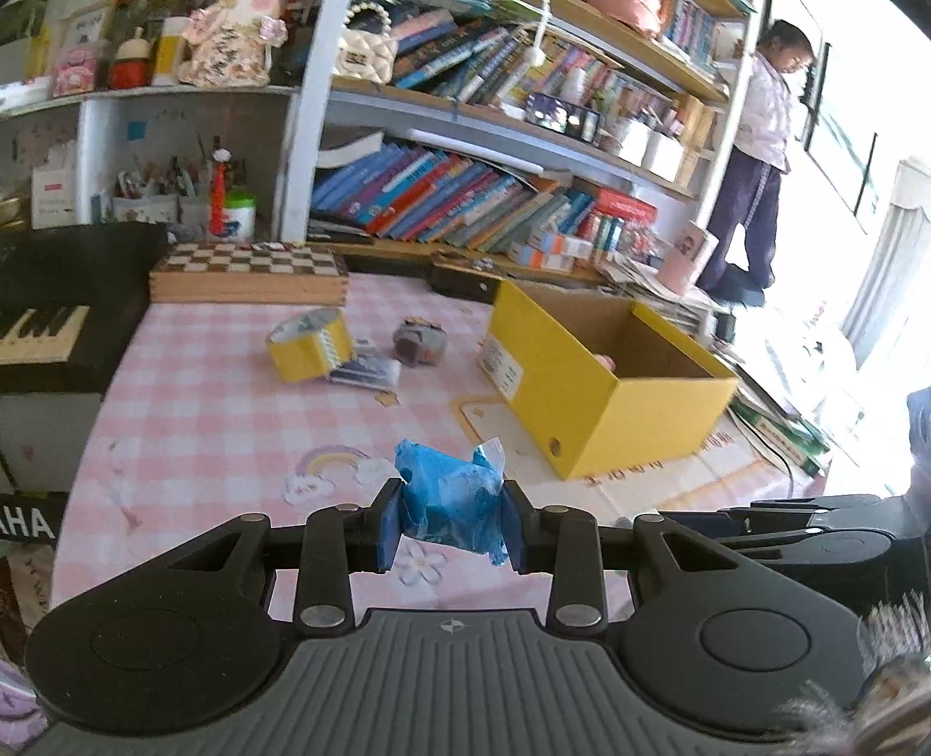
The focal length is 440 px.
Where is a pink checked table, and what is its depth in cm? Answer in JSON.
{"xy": [204, 407], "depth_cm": 36.1}
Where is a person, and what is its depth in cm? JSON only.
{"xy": [757, 152], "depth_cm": 98.4}
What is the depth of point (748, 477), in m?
0.480
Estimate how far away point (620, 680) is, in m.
0.045
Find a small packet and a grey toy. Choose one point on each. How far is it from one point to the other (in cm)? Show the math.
Small packet: at (367, 370), depth ≈ 43.1 cm
Grey toy: at (419, 343), depth ≈ 49.1 cm
Gap in the image plane ≈ 5.8 cm
Depth gap = 49.1 - 43.1 = 6.0 cm
Distance = √(gap in the image plane² + depth gap²) = √(5.8² + 6.0²) = 8.3 cm
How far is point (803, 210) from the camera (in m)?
1.539
